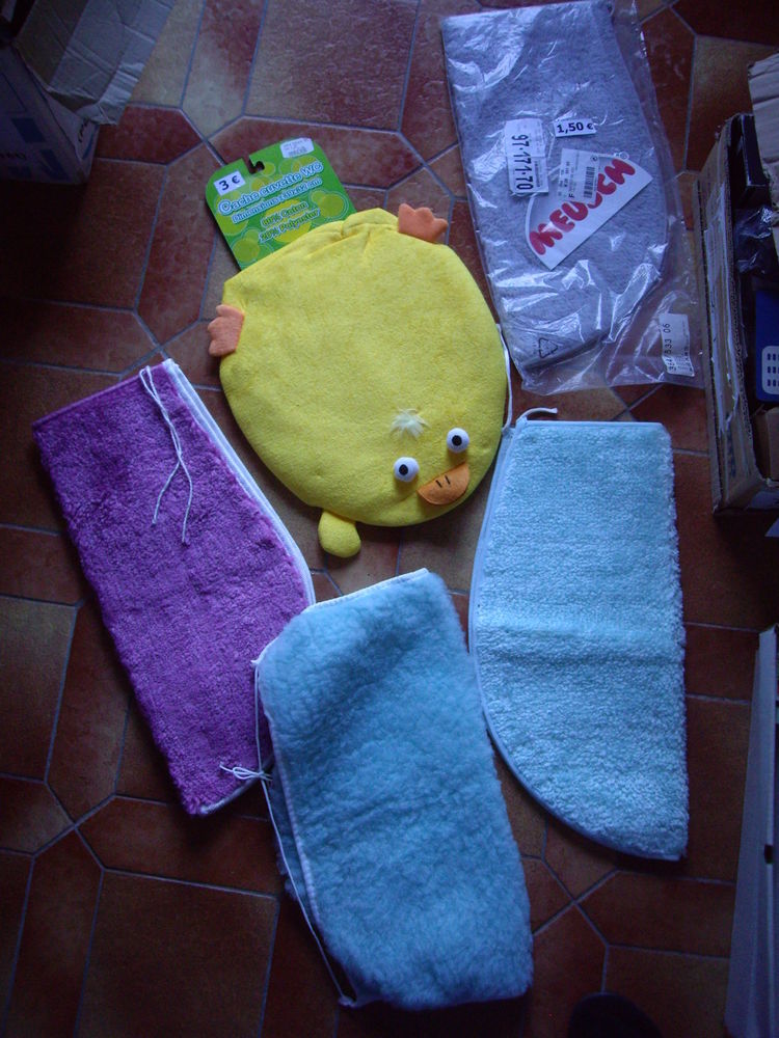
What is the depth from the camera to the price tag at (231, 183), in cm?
154.2
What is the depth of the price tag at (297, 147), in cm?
155.4
